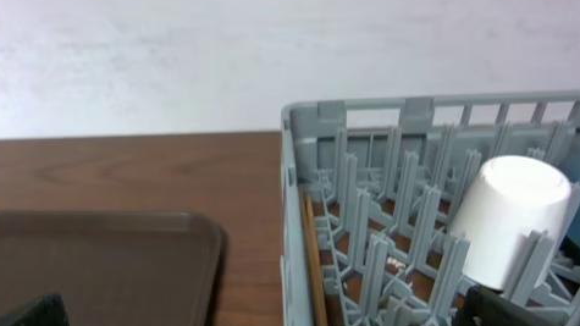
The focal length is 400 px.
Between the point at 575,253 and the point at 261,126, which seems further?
the point at 261,126

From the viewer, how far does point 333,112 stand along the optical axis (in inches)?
17.66

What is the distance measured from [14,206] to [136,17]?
288 millimetres

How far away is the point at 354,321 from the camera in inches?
11.95

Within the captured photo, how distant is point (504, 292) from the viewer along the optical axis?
30.1 cm

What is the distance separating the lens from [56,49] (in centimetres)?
53.7

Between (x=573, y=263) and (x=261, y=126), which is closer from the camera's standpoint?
(x=573, y=263)

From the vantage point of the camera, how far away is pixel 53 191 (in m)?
0.478

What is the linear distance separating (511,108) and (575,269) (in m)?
0.203

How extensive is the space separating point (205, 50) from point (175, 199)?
0.713ft

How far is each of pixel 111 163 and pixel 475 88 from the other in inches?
20.61

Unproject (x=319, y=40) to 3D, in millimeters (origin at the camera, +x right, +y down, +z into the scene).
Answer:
(38, -164, 547)

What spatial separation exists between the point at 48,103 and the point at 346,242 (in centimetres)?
49.2

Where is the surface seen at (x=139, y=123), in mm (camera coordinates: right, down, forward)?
(-233, -61, 598)

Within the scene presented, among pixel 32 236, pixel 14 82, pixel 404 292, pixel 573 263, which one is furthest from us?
pixel 14 82

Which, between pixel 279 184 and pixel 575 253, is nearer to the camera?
pixel 575 253

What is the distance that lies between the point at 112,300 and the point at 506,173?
330 mm

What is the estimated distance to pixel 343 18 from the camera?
53.4 centimetres

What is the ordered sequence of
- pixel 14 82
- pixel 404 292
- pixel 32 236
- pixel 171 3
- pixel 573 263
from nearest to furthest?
pixel 404 292 < pixel 573 263 < pixel 32 236 < pixel 171 3 < pixel 14 82

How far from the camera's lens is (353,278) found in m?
0.343

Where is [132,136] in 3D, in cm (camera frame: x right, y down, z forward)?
(-24.7, -4.2, 60.4)

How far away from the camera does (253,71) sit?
1.850ft

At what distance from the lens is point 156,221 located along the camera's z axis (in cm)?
41.5
